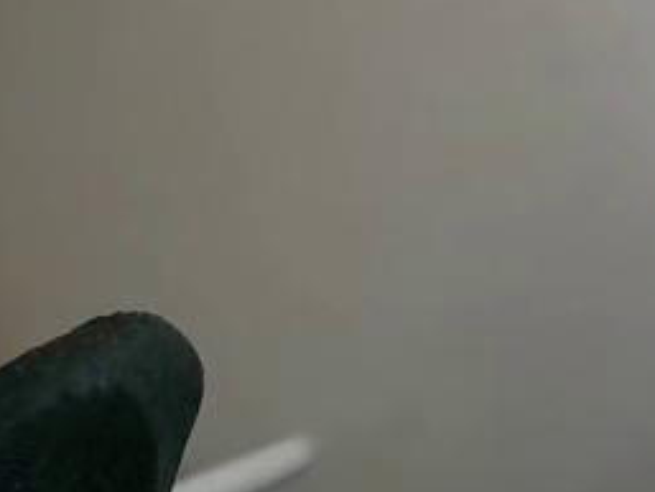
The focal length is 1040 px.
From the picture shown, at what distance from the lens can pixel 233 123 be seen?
32.64 inches

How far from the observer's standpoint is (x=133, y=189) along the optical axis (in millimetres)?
902

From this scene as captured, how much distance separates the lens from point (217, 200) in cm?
84.8

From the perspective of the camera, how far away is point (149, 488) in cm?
8.6

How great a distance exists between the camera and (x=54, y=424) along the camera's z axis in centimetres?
7.7

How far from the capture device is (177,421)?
0.10 metres

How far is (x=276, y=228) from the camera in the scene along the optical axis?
0.82 meters

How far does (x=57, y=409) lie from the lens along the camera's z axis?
78 mm
